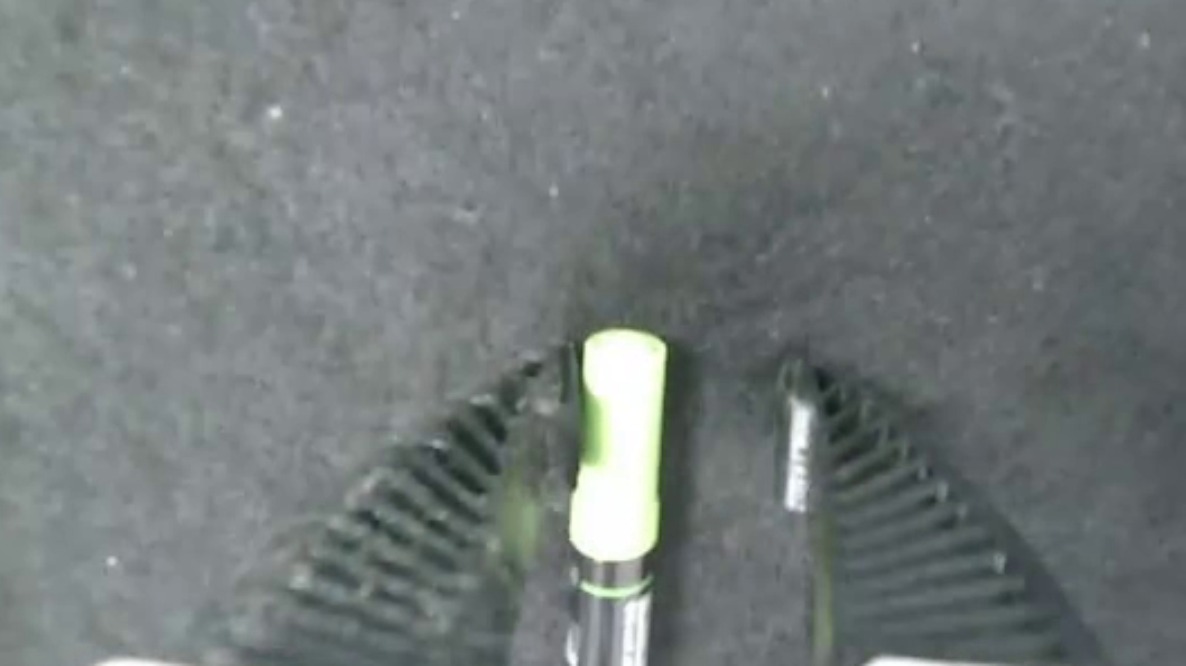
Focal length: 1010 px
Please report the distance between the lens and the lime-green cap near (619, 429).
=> 117 mm
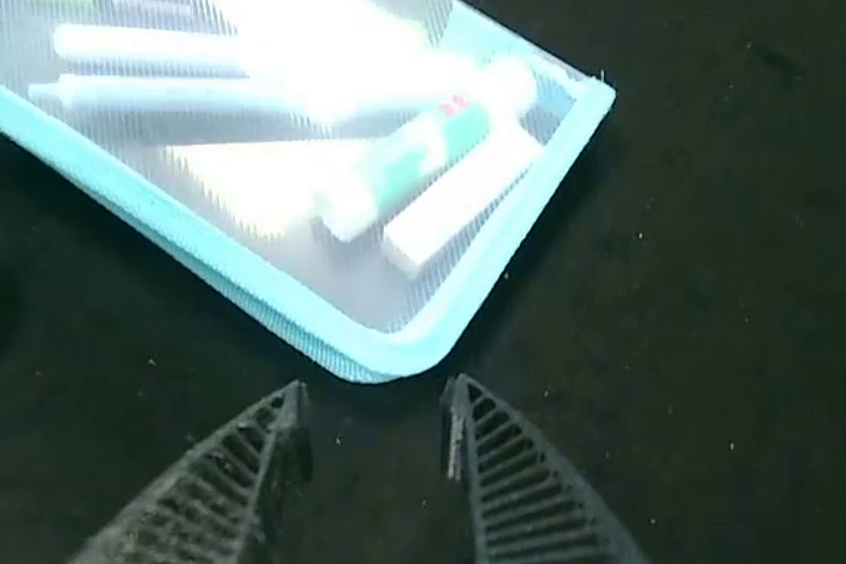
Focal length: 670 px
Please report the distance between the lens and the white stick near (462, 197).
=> 229 mm
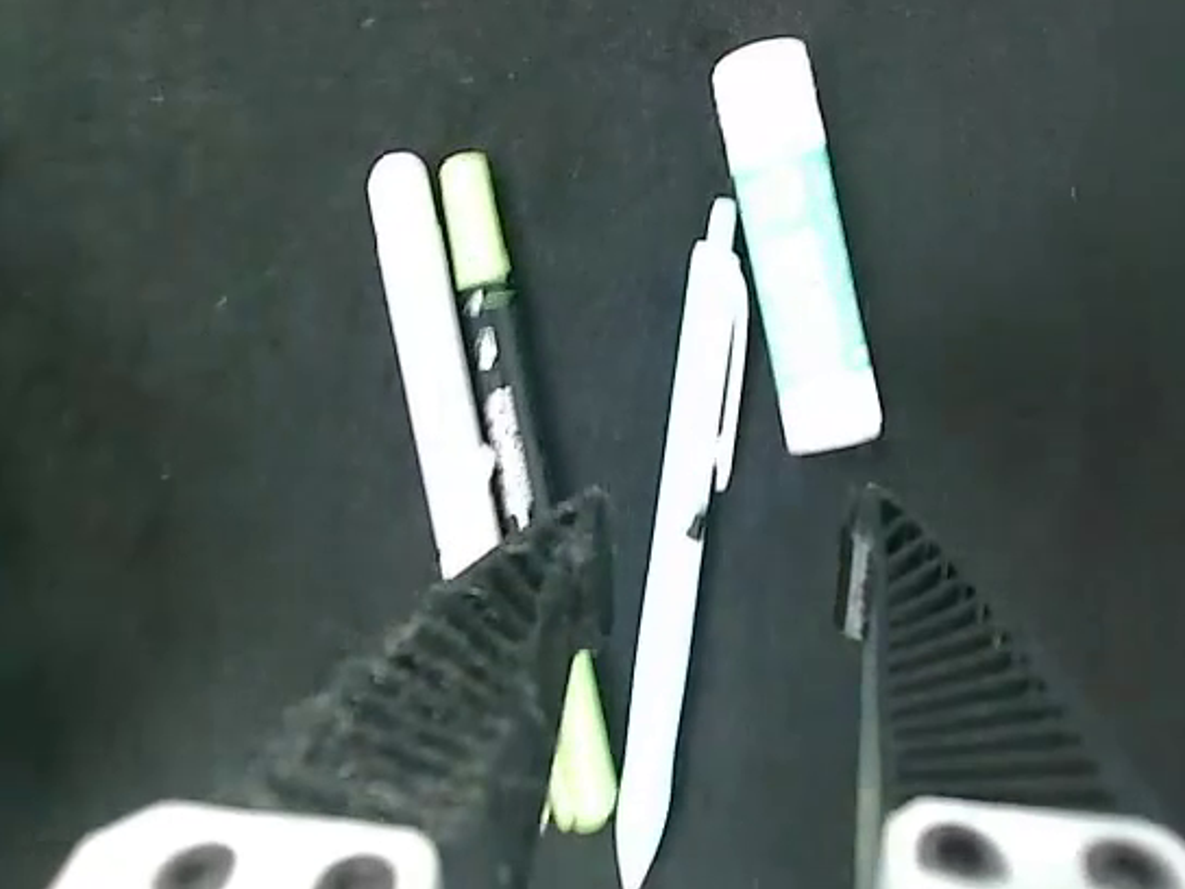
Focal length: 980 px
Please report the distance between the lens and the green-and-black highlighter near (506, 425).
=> 210 mm
